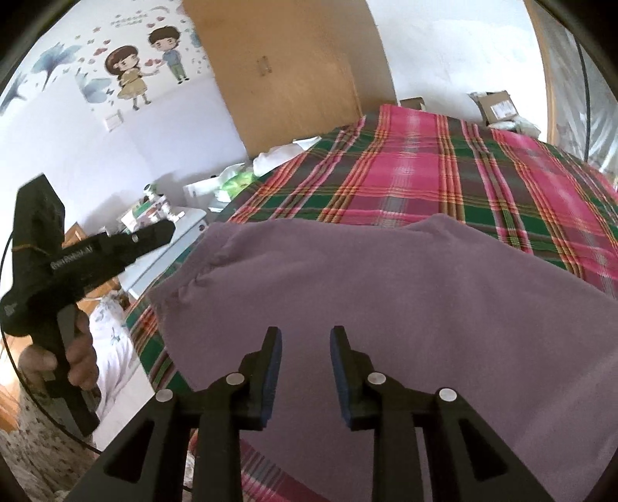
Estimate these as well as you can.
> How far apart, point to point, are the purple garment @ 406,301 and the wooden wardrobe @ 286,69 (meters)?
~1.135m
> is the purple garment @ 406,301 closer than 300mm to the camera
Yes.
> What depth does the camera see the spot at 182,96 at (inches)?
It's roughly 36.3in from the lens.
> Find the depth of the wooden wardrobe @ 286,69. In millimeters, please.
787mm.
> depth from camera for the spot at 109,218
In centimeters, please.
86.3cm.
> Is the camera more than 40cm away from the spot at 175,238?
Yes.
